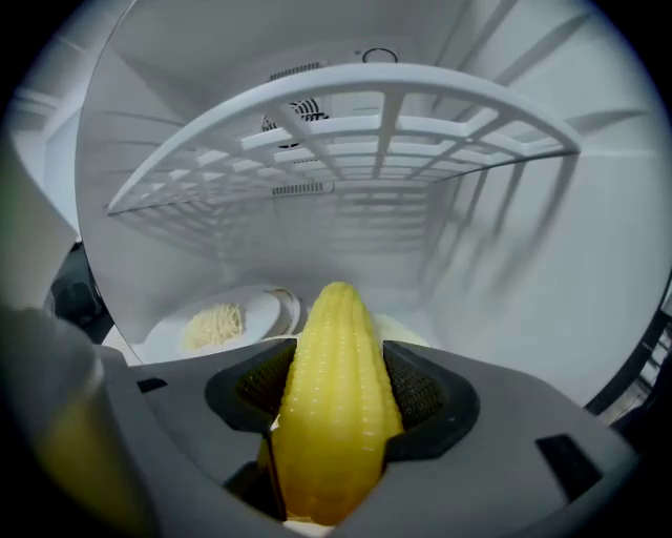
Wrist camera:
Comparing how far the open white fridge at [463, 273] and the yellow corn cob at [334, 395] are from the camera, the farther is the open white fridge.
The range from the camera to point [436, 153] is 62 mm.
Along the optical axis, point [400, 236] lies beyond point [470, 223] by 91 mm.
